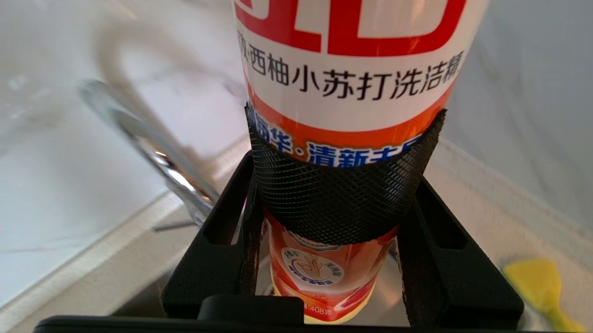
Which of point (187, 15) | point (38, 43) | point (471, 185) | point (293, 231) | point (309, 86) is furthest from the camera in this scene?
point (471, 185)

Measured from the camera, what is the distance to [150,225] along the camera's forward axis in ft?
1.838

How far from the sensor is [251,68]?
6.9cm

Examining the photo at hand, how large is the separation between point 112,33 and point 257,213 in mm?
360

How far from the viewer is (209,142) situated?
1.762ft

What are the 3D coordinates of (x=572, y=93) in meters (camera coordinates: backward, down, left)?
(-0.306, -0.079, -0.283)

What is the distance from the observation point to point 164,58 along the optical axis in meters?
0.403

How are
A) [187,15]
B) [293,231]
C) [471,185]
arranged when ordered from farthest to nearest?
1. [471,185]
2. [187,15]
3. [293,231]

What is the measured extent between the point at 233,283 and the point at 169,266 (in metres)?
0.508

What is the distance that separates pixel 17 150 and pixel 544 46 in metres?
0.594

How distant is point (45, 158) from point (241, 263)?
429 mm

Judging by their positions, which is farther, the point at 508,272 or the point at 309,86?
the point at 508,272

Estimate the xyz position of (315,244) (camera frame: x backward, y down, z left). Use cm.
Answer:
(-9.5, 2.3, -0.6)

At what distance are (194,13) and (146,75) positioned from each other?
0.341 ft

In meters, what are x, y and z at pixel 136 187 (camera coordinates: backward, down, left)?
(-0.495, 0.028, 0.264)

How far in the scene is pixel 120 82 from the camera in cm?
38.6

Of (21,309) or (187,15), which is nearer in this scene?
(187,15)

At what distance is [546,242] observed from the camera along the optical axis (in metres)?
0.422

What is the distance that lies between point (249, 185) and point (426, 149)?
6.2 centimetres

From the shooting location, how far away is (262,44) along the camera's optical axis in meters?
0.061

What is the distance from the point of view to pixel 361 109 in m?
0.062

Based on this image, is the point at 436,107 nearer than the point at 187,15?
Yes

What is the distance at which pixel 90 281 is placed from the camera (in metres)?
0.539
